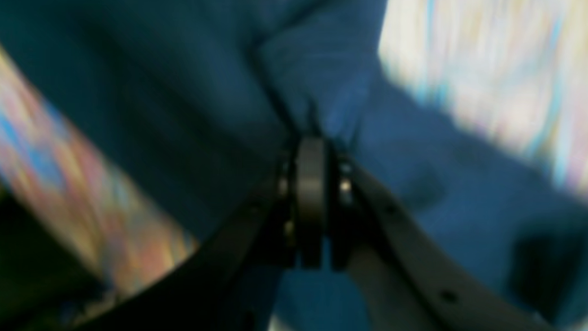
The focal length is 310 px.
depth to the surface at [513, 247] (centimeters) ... 15.9
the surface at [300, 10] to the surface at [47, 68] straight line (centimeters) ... 13.3
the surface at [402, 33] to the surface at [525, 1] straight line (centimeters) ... 8.3
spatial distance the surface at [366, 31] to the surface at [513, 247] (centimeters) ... 14.1
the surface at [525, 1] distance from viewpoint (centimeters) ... 18.8
